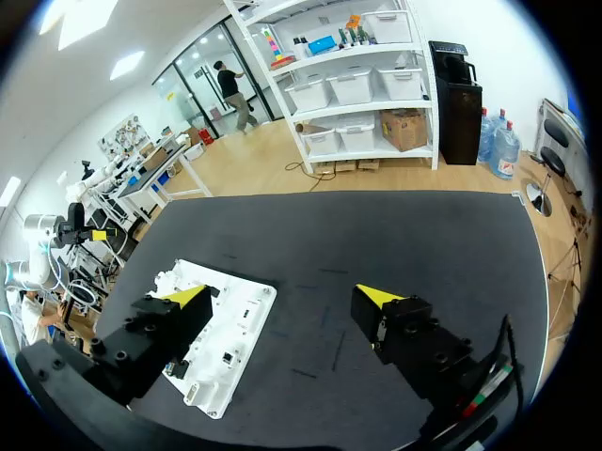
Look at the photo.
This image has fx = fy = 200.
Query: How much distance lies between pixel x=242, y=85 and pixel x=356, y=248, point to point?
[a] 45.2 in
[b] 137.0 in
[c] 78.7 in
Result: b
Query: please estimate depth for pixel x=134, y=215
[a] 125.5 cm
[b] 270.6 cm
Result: b
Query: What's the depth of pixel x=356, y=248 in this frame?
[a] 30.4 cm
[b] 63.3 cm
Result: a
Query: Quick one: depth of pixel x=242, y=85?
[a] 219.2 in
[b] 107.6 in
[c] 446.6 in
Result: b
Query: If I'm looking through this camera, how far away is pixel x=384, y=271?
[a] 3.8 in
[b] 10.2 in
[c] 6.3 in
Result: b
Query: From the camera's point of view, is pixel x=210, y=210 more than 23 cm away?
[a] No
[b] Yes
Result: b
